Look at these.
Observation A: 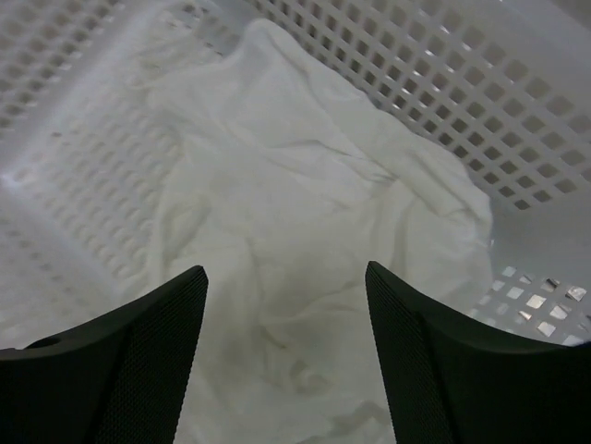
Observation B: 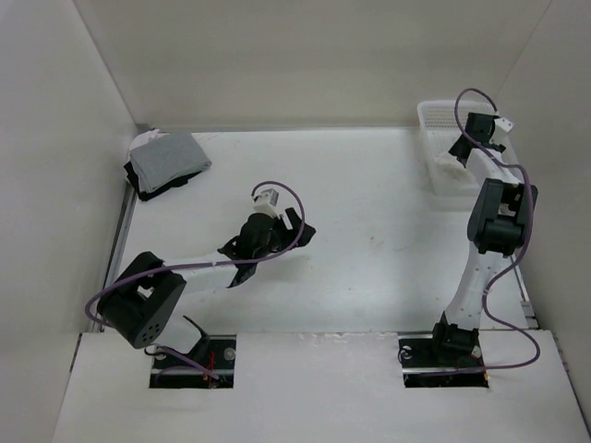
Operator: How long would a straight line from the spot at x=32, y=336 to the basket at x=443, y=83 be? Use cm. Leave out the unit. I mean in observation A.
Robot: 23.6
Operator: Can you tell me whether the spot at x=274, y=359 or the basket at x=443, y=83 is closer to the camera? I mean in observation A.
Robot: basket at x=443, y=83
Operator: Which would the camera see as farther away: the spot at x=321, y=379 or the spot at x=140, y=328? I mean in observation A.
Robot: spot at x=321, y=379
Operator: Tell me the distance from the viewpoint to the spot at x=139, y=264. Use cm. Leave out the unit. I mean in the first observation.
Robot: 23.3
